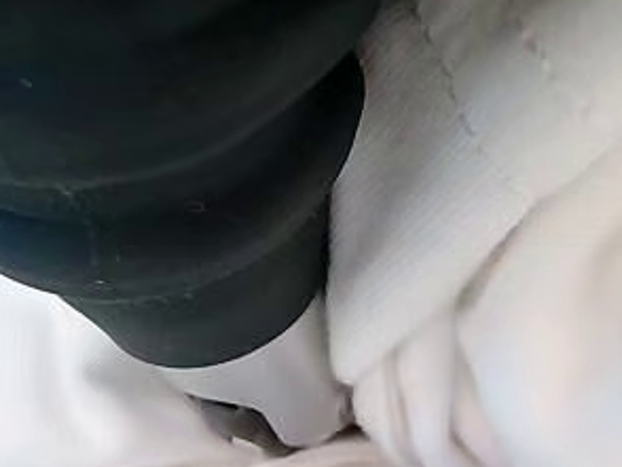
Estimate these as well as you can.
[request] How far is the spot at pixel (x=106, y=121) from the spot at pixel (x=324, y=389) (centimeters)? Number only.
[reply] 4.1
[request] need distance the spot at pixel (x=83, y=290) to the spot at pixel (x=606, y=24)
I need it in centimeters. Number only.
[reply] 6.0
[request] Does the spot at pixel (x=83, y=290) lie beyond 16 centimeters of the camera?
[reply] no
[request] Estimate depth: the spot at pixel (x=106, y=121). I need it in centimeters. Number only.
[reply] 6.6
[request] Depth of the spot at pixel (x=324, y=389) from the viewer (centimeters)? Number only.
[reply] 8.5
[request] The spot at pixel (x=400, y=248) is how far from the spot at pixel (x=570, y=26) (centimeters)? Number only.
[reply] 2.9
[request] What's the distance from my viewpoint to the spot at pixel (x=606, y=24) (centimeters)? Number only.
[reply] 7.0
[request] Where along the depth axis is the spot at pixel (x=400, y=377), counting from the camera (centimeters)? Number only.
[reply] 7.5
